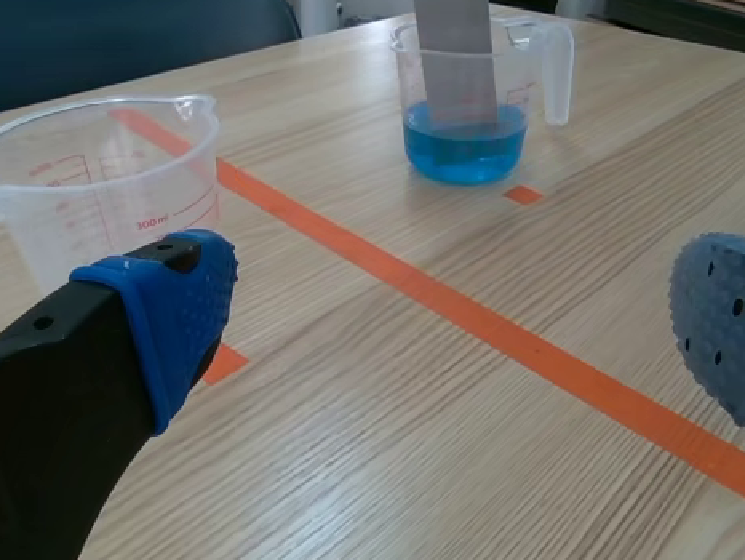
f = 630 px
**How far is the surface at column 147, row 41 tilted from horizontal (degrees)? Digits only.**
66

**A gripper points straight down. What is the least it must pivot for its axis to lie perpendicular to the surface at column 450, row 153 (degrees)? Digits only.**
85

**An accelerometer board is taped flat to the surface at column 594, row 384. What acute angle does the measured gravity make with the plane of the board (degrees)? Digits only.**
90

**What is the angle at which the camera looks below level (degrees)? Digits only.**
35

